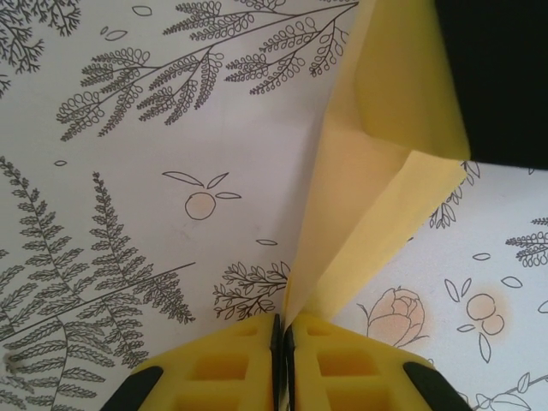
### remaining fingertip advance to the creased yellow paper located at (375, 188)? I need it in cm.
1.5cm

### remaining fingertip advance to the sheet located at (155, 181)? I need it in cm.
1.8cm

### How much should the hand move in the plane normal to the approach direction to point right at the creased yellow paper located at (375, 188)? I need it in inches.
right: 1.0in; up: 1.4in

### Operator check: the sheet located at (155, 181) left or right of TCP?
left

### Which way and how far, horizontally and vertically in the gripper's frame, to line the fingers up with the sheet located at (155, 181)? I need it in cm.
left: 3.6cm; up: 3.7cm

